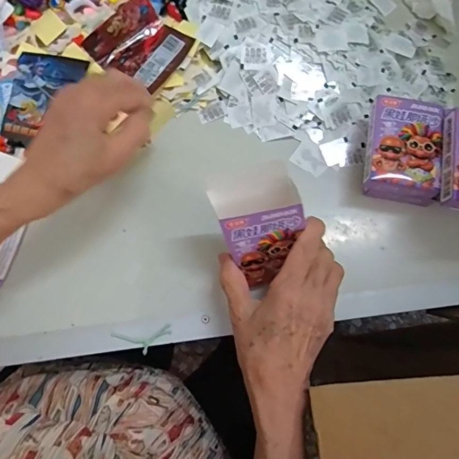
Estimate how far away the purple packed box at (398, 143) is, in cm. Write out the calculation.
Endpoints: (403, 98), (403, 202)
True size ≈ 10.4 cm
Size in pixels = 202 - 98 = 104 px
Focal length ≈ 400 px
Distance = focal length · true size / size in pixels = 400 · 10.4 / 104 = 40.0 cm
